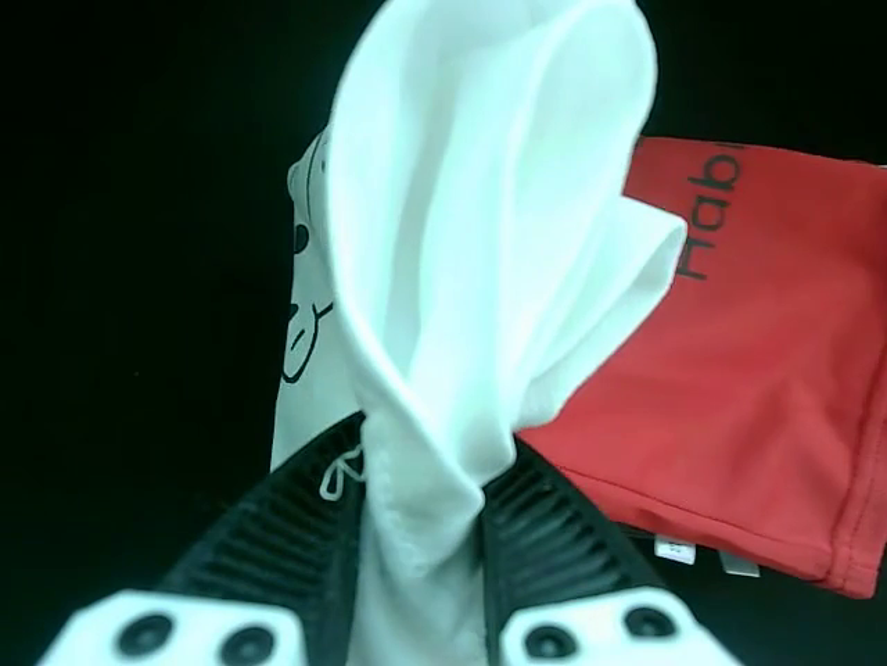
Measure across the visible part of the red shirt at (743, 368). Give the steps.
Real size ≈ 15.1 cm
Edges: (687, 541), (813, 156)
Size in the image = √((813 - 687)² + (541 - 156)²) = 405 px
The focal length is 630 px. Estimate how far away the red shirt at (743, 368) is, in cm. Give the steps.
Distance from the camera = focal length · real size / size in the image = 630 · 15.1 / 405 = 23.5 cm
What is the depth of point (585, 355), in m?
0.133
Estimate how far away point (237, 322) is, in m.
0.274
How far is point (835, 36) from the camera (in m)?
0.299
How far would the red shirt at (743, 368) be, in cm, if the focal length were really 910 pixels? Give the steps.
Distance from the camera = focal length · real size / size in the image = 910 · 15.1 / 405 = 33.9 cm
